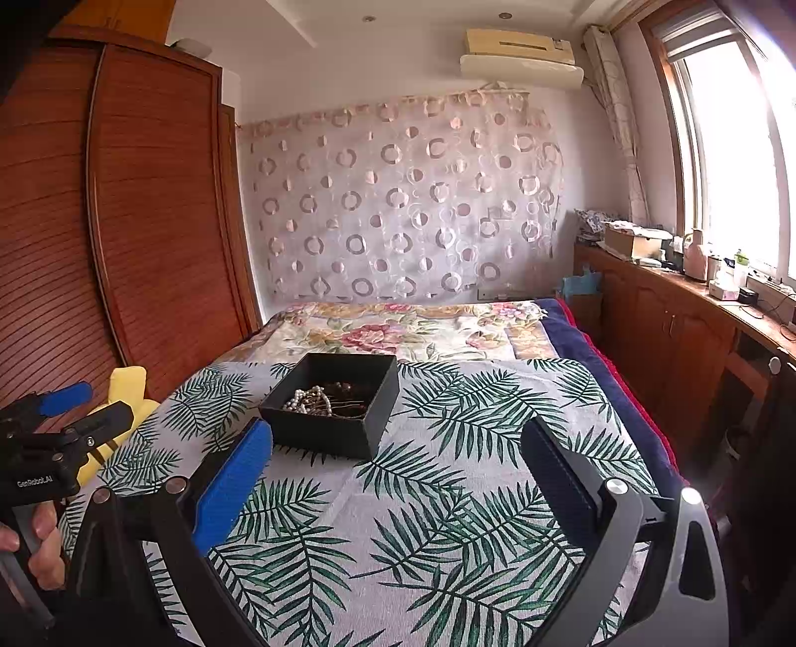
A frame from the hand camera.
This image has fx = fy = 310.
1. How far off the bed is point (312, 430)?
Its height is 3.6 cm.
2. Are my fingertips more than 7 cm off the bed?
yes
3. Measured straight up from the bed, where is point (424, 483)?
Its height is 0.0 cm.
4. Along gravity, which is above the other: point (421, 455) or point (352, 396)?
It's point (352, 396).
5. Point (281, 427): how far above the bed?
Its height is 3.2 cm.
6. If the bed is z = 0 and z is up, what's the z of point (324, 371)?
It's 3.3 cm up.
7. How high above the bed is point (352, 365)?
It's 4.4 cm up.
